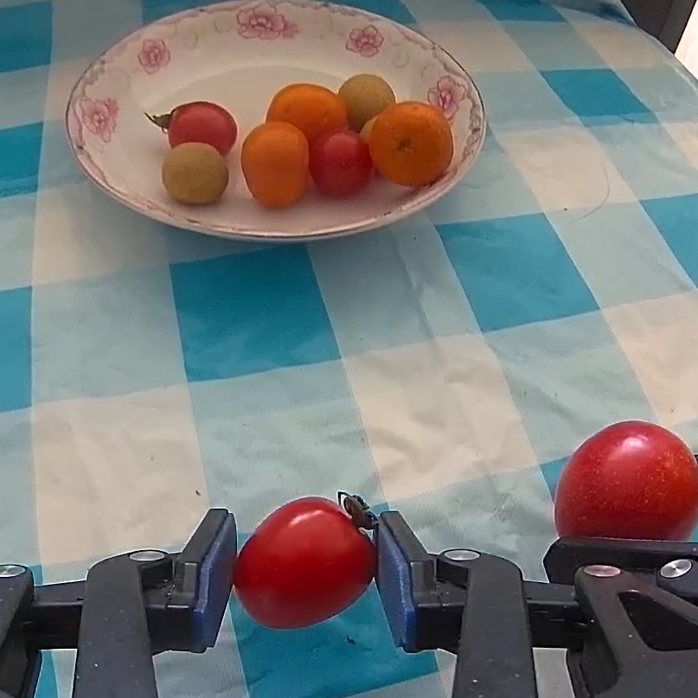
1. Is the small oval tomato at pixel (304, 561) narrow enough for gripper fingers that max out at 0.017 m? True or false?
false
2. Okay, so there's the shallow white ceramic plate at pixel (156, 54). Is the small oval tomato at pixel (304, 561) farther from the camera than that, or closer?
closer
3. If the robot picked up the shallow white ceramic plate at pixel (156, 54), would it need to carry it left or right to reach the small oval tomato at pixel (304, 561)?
right
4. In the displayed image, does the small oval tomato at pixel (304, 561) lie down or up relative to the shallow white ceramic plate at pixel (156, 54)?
down
